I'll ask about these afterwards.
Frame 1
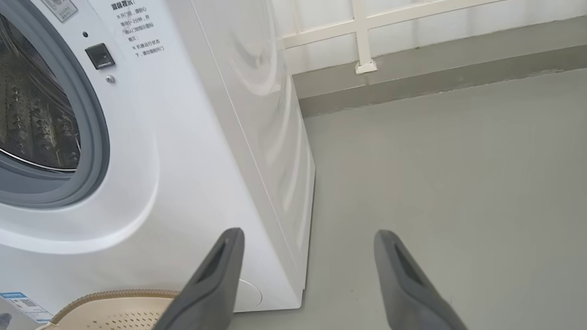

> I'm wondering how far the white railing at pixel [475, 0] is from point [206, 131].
975 mm
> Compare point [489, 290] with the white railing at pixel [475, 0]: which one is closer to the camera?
Point [489, 290]
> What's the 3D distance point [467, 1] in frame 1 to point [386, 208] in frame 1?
710 mm
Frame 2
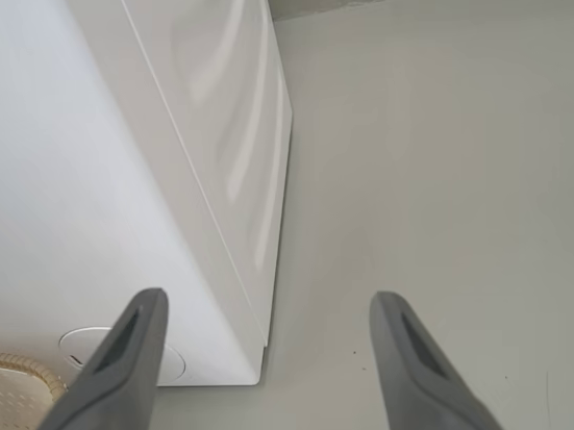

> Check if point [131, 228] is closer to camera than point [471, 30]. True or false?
True
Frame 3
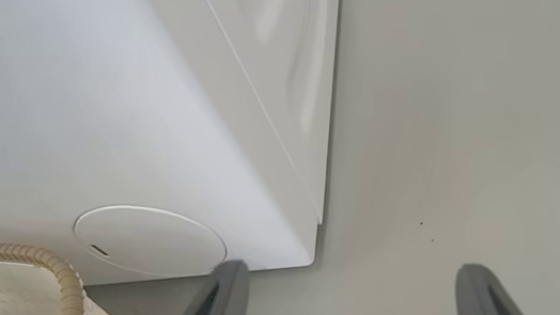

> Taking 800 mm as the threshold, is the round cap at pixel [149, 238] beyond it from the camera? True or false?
False
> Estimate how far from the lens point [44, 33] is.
255 mm
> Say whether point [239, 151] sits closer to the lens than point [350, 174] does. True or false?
True
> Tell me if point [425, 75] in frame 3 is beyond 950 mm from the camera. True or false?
False
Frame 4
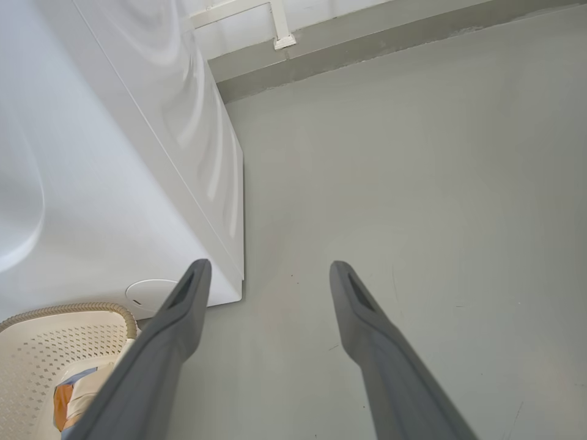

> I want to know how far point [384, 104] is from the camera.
737 mm
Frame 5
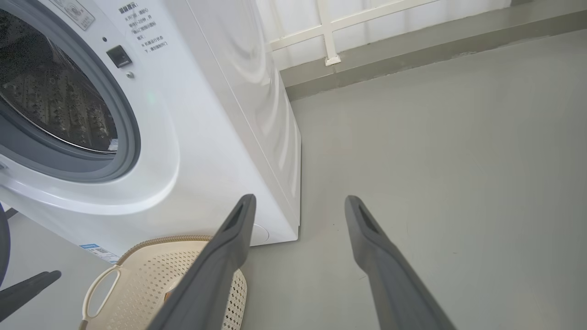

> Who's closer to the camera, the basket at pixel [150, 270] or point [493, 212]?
Point [493, 212]
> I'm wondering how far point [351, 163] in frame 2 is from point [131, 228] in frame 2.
378 mm
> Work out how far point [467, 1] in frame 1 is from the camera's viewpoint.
967 mm
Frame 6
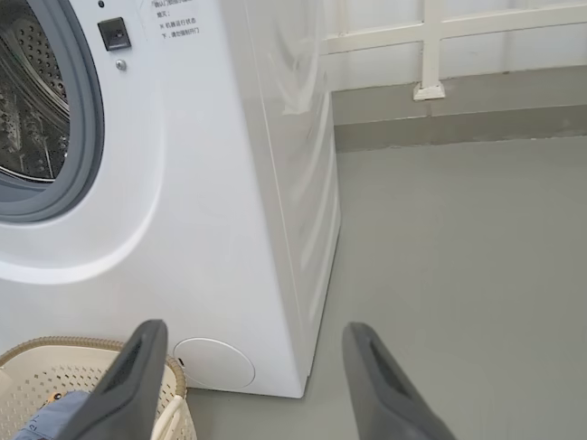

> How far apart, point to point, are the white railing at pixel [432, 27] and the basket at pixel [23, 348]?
965 mm
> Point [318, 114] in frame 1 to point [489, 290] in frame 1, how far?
738 mm
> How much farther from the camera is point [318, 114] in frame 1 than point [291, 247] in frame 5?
588 mm
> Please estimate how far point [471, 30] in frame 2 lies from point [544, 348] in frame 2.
527 mm
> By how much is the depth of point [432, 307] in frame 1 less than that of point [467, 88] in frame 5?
638 mm
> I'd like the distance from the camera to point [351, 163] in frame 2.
622 mm
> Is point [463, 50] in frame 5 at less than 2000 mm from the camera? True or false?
True
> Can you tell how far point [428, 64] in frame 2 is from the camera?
741 mm
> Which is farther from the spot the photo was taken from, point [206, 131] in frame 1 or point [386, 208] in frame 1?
Point [386, 208] in frame 1
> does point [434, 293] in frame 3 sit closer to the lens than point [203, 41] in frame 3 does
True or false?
False
